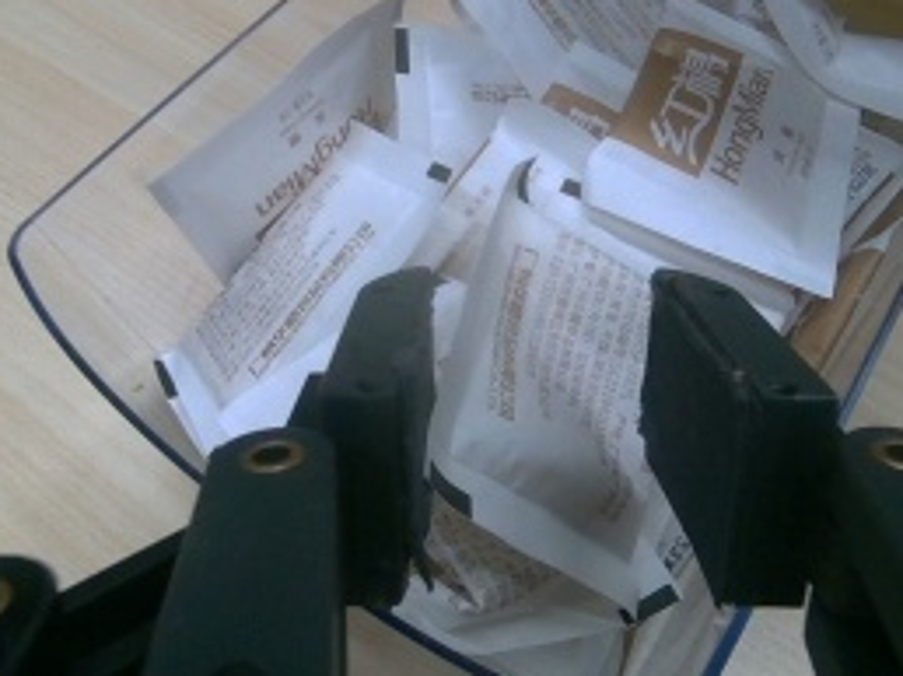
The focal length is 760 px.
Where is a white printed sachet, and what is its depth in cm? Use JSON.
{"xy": [715, 169], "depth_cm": 14.5}
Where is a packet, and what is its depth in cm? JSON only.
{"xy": [243, 176], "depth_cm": 15.4}
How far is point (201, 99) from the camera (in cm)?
13.8
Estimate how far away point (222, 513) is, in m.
0.060
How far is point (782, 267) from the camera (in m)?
0.139
